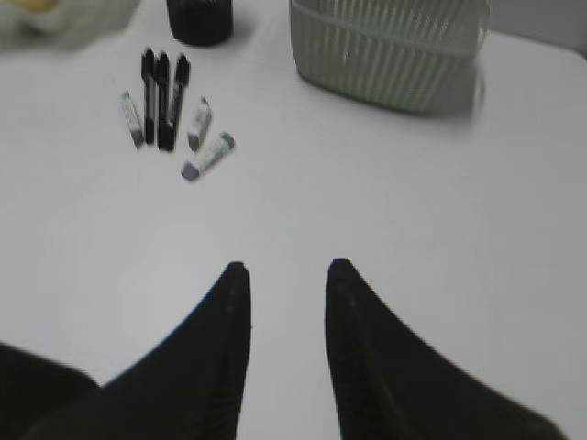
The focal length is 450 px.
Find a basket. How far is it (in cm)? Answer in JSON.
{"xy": [389, 47], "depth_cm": 43.8}
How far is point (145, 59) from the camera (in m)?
0.498
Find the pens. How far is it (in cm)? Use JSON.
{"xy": [162, 96], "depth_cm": 47.2}
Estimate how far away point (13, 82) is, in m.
0.472
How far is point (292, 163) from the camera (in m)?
0.447
